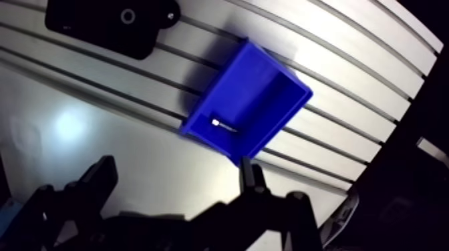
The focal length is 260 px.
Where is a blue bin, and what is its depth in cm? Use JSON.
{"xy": [256, 95], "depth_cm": 38.0}
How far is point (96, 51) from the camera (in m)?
0.361
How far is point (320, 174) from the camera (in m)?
0.452
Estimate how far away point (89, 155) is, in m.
0.454
